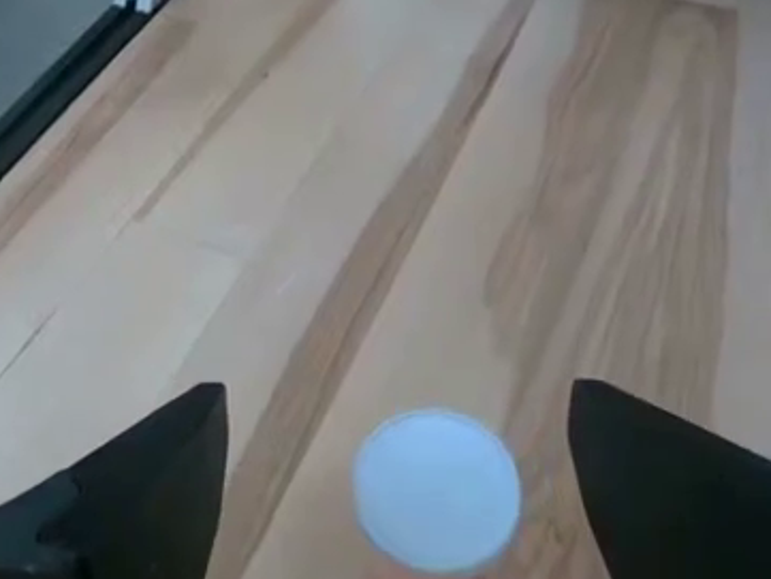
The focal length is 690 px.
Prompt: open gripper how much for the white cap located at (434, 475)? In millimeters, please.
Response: Around 25 mm across.

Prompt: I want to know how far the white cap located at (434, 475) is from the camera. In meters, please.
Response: 0.108 m.

